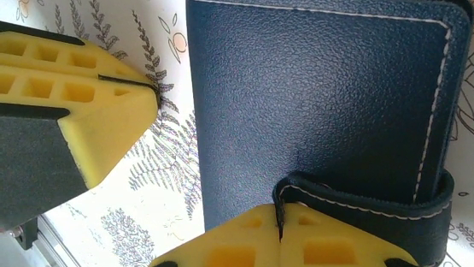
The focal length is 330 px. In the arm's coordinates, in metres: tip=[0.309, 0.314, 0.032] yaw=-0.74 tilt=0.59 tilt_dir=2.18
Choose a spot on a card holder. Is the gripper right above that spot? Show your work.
Card holder: at (316, 95)
Going straight down, the gripper lands at: (314, 184)
Error right in the picture ≈ 0.008 m
Error up in the picture ≈ 0.037 m
Picture right, in the arm's axes = (cos(yaw), sin(yaw)) = (cos(-0.74), sin(-0.74)) = (0.738, -0.674)
Picture up, in the arm's axes = (-sin(yaw), cos(yaw)) = (0.674, 0.738)
Move = error right * picture right + error up * picture up = 0.008 * (0.738, -0.674) + 0.037 * (0.674, 0.738) = (0.031, 0.022) m
New position = tip + move = (0.309, 0.314) + (0.031, 0.022) = (0.340, 0.336) m
Distance to move = sqrt(0.031^2 + 0.022^2) = 0.038 m
Lined up (within 0.02 m)? 0.038 >= 0.02, so no
